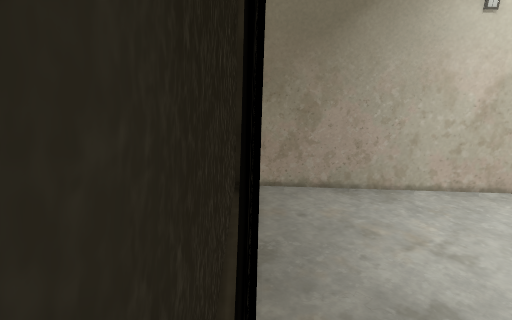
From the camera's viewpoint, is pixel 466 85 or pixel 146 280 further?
pixel 466 85

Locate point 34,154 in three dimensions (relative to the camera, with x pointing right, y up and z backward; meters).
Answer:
(-0.122, 0.003, -0.221)

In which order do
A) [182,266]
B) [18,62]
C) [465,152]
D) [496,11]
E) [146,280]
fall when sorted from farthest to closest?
[465,152] > [496,11] > [182,266] > [146,280] > [18,62]

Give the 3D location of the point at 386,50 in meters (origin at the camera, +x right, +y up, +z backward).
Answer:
(0.785, 0.659, -2.417)

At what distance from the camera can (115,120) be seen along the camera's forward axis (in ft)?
1.143

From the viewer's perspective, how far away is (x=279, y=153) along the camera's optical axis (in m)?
2.627

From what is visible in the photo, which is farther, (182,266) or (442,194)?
(442,194)

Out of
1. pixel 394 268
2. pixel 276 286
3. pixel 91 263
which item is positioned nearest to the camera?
pixel 91 263

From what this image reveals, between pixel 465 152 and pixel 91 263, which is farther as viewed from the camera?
pixel 465 152

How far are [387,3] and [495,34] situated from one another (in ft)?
2.231

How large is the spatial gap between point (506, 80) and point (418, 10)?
0.717m

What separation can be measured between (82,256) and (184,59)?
17.74 inches

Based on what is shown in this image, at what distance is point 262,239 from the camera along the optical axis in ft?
6.643

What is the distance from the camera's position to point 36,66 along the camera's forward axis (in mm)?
221

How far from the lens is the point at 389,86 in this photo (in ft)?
8.155

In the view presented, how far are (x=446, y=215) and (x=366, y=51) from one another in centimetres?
107.9

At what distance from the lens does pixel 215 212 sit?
4.366 feet

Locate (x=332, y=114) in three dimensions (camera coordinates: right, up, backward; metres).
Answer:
(0.484, 0.288, -2.543)

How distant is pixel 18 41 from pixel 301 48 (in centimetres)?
232.9

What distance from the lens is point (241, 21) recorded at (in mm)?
2369

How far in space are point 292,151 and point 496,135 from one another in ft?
4.303

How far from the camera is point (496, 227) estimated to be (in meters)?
2.230

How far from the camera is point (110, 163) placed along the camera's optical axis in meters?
0.339
